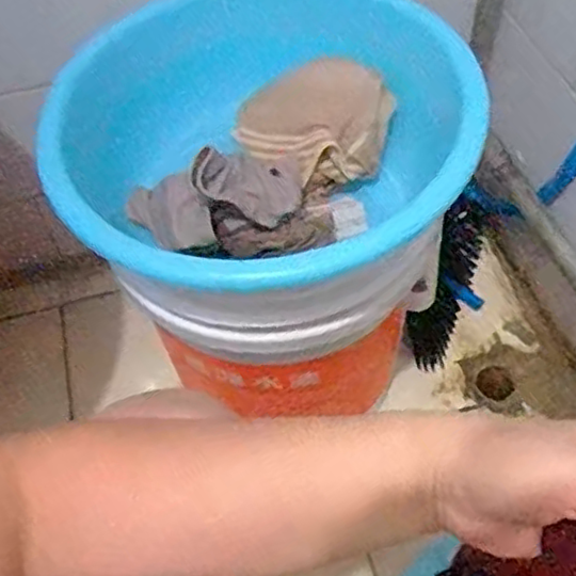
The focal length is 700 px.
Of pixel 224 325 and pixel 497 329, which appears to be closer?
pixel 224 325

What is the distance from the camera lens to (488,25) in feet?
2.618

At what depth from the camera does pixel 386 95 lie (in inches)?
24.60

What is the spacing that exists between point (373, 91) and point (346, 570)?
1.624ft

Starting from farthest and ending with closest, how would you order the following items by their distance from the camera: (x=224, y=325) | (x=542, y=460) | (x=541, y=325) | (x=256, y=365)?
(x=541, y=325)
(x=256, y=365)
(x=224, y=325)
(x=542, y=460)

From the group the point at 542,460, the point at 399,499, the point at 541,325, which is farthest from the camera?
the point at 541,325

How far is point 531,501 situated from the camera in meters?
0.254

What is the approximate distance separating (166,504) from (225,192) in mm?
280

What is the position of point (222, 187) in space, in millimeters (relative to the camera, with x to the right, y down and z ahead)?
(-51, -79, 551)

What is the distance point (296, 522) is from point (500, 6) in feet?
2.179

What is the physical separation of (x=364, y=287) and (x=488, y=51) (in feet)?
1.397

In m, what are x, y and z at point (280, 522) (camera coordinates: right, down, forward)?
(-0.004, 0.107, 0.321)

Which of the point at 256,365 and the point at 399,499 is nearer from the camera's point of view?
the point at 399,499

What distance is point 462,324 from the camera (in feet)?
3.050

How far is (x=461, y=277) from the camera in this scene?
0.944 metres

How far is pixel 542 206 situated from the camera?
2.517 ft

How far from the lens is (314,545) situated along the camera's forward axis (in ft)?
1.049

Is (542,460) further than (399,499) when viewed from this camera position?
No

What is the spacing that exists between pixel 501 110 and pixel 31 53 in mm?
559

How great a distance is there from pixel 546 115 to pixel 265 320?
0.494 m

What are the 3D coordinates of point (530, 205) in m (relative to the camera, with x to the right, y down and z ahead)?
(0.267, -0.091, 0.776)

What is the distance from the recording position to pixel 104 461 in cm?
32.8

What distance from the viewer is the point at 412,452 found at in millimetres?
293
